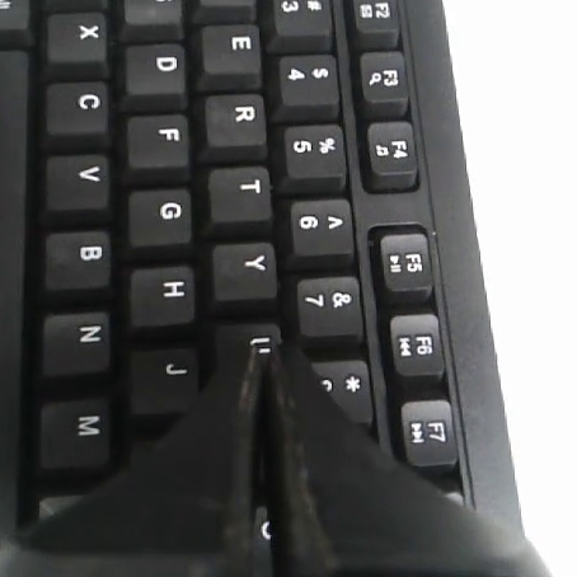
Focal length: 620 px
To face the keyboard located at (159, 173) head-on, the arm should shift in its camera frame up.
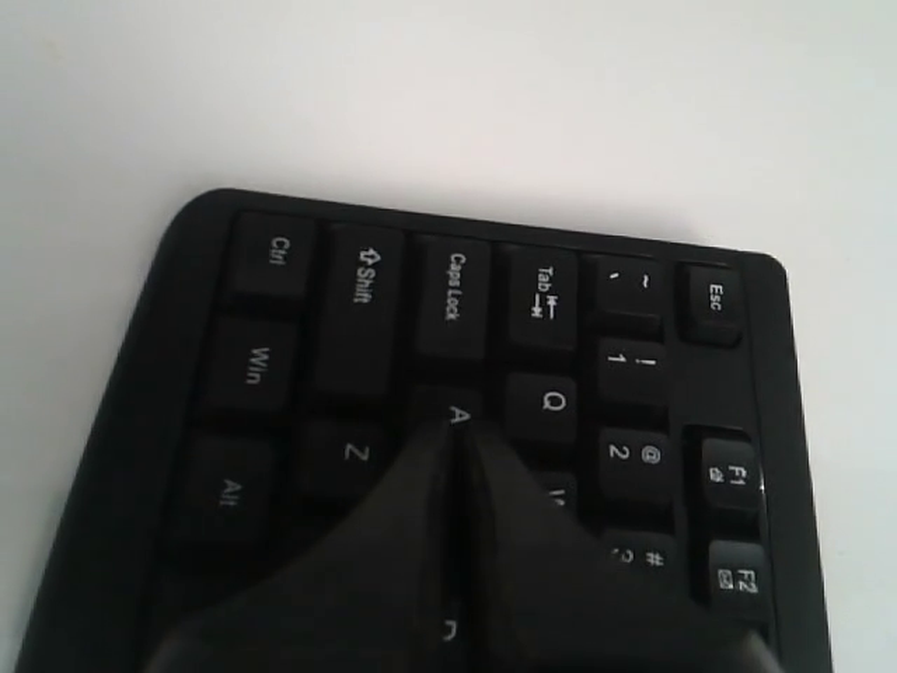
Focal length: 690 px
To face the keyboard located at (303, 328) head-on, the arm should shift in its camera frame up.
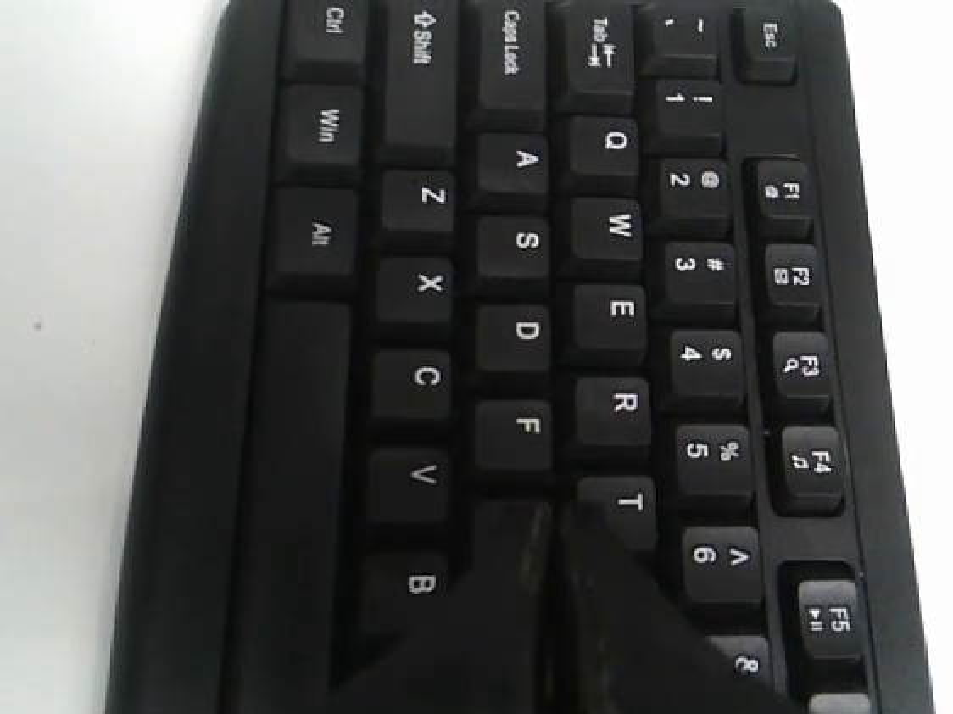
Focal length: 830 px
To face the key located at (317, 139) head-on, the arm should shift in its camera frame up.
